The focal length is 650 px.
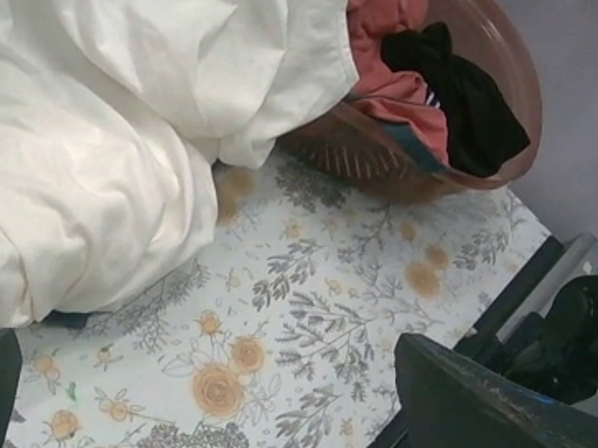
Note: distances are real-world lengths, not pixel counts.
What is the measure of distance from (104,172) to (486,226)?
477mm

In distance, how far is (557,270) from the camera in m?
0.766

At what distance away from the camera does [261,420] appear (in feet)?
1.545

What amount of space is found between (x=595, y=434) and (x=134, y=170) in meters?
0.365

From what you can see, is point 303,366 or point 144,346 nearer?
point 144,346

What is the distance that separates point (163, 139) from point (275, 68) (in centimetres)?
10.2

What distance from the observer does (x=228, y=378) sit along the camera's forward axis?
0.477 meters

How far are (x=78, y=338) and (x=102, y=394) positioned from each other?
44 millimetres

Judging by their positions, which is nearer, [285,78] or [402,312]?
[285,78]

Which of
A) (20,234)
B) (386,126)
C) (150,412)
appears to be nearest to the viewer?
(20,234)

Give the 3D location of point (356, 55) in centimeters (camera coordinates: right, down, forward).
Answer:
(5.2, -15.7, 62.9)

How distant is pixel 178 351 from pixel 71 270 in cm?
12.7

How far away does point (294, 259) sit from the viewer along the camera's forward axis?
1.896 ft

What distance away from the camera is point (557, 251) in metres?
0.792

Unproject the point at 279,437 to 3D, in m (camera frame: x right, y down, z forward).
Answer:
(-0.015, 0.158, 0.471)

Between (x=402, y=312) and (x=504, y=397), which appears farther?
(x=402, y=312)

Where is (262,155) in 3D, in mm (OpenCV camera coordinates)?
(-30, -55, 530)

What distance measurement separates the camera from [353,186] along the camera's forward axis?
67.1 centimetres

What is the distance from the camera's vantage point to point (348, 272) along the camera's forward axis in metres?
0.602

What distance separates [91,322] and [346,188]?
0.312 metres

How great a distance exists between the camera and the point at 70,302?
1.293 ft

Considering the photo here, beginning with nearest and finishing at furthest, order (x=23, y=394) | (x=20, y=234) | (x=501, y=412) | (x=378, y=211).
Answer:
1. (x=501, y=412)
2. (x=20, y=234)
3. (x=23, y=394)
4. (x=378, y=211)

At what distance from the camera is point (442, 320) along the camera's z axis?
628 millimetres
